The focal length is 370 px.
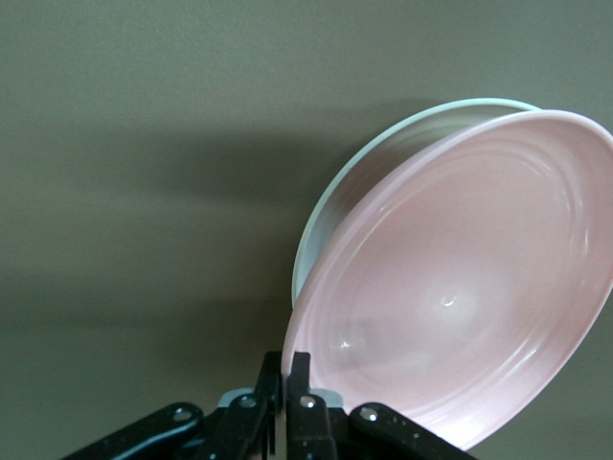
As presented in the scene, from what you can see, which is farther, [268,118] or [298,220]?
[298,220]

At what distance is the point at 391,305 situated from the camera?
176mm

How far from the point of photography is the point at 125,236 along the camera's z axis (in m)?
0.19

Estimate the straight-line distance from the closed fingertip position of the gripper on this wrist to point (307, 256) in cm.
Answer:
6.6

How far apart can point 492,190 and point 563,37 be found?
12.1 centimetres

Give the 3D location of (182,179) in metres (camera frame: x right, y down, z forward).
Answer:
(-0.065, -0.028, 0.189)

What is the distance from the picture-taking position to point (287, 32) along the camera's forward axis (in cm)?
17.6

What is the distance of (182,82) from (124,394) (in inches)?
7.25

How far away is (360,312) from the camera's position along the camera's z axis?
173 millimetres

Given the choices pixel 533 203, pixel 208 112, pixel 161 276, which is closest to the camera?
pixel 533 203

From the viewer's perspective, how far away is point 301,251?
8.08 inches

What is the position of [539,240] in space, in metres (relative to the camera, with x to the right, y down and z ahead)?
(0.107, 0.003, 0.172)

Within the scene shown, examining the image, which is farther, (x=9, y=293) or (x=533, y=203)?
(x=9, y=293)

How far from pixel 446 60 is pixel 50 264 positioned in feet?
0.76

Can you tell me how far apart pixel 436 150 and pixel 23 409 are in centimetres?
26.3

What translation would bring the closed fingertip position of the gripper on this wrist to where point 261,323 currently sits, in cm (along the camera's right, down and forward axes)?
(-1.9, -0.8, 6.2)

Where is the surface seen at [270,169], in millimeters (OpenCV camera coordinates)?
(-21, -34, 196)

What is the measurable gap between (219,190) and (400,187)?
0.10 meters

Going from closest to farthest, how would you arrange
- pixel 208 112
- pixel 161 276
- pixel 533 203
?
pixel 533 203 → pixel 208 112 → pixel 161 276

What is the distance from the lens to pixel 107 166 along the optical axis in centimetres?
18.0

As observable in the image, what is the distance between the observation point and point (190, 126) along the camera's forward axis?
7.15 inches

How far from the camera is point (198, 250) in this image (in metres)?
0.20

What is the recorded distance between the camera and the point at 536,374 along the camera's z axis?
208 mm

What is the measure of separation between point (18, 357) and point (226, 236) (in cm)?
13.4

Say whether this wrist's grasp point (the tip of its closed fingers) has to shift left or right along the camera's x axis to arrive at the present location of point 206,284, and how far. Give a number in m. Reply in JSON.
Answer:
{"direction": "left", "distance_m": 0.048}

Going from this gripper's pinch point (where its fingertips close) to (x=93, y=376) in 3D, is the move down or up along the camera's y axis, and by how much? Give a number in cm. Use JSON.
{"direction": "down", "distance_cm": 2.1}
